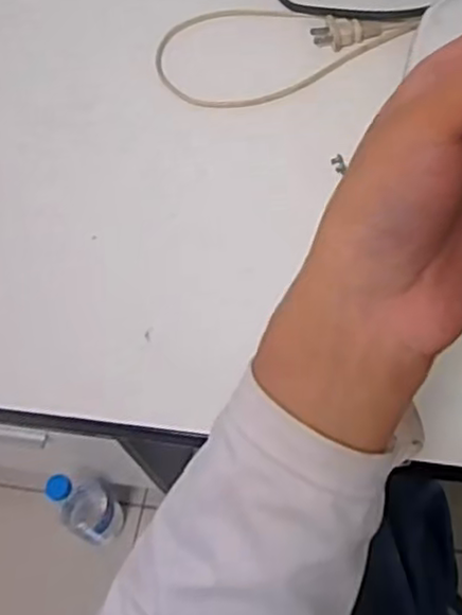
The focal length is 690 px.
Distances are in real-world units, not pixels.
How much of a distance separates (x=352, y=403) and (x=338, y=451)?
0.059 ft

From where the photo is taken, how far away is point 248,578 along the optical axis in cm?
26.0

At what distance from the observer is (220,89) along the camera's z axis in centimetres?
51.8

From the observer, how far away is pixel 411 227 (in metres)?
0.19

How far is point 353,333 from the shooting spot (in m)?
0.22

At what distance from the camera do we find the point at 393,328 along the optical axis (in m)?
0.21

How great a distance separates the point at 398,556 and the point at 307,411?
1.022 feet

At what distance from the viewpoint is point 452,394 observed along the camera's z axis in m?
0.39

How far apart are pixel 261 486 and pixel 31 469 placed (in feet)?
3.35

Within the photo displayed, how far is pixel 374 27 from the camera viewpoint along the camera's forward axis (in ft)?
1.69

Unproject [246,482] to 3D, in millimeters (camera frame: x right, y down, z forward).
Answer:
(6, 56, 248)

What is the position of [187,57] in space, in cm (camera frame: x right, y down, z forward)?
(-3.6, -20.1, 53.7)

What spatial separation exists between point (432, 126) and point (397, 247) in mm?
36

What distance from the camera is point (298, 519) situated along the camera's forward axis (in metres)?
0.25

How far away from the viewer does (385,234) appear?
0.640ft

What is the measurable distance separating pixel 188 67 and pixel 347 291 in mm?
378

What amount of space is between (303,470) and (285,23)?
1.326 ft

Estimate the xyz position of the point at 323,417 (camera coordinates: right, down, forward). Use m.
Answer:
(0.031, 0.033, 0.234)
